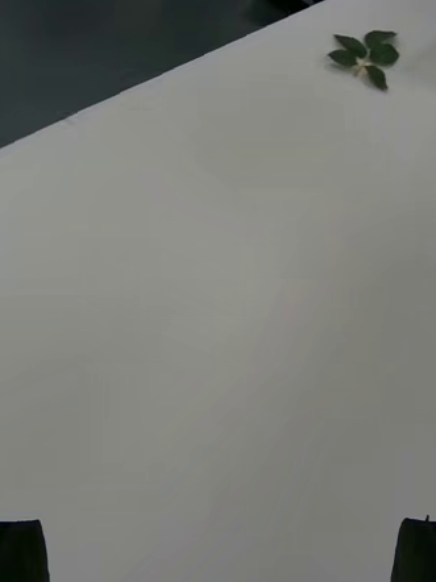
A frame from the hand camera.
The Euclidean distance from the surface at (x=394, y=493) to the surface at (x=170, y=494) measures 16 cm.
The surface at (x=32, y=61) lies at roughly 183 cm from the camera.
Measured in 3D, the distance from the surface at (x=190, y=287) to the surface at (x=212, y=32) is 194 cm.
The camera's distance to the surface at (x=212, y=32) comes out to 208 cm.
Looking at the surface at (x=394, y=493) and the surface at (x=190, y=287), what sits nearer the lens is the surface at (x=394, y=493).
